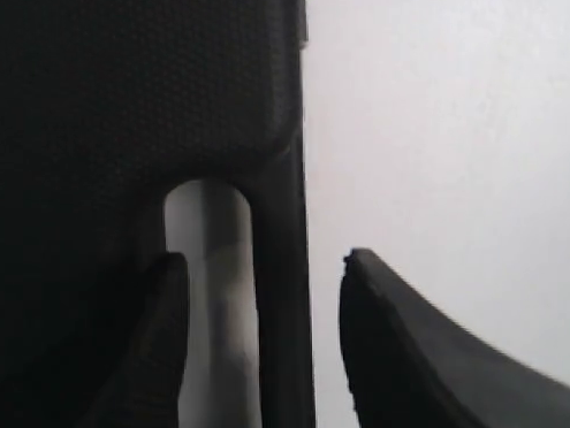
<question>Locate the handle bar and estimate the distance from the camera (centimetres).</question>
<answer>x=287, y=316, 12.9 cm</answer>
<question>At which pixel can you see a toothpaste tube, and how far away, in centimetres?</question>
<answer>I don't see a toothpaste tube.</answer>
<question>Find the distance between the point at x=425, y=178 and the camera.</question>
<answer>About 18.1 cm.</answer>
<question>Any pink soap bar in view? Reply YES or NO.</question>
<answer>NO</answer>
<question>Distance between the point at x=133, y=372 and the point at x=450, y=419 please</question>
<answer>Best guess: 3.9 cm.</answer>
